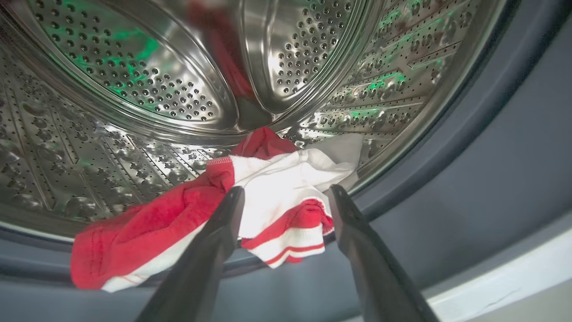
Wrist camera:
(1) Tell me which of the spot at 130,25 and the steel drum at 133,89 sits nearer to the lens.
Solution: spot at 130,25
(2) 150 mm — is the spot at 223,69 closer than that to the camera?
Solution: No
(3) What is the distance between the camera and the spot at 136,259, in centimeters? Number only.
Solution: 12.8
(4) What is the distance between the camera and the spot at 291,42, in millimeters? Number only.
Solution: 325
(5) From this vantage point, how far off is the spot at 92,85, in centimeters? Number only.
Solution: 30.0
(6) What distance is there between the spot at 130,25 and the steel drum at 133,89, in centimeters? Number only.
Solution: 8.7
